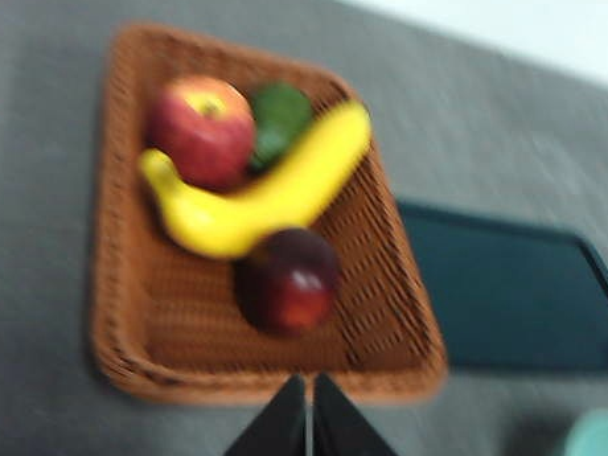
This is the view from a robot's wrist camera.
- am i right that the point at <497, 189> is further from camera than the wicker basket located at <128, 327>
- Yep.
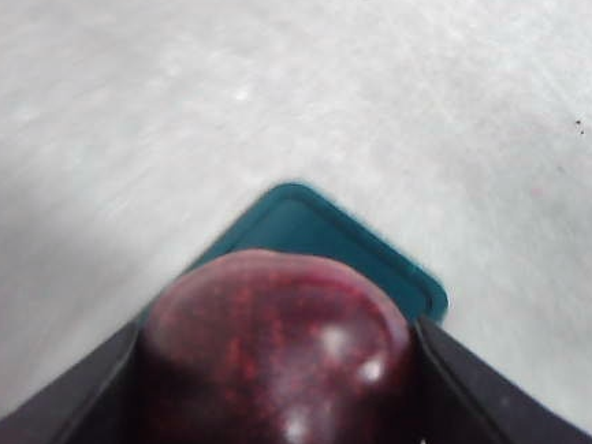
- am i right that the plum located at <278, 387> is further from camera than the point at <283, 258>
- Nope.
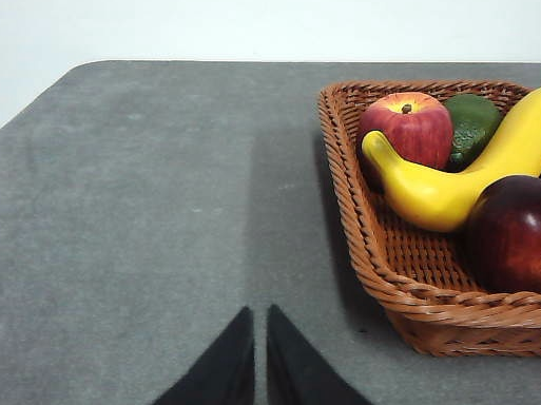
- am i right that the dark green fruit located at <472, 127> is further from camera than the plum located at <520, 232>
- Yep.
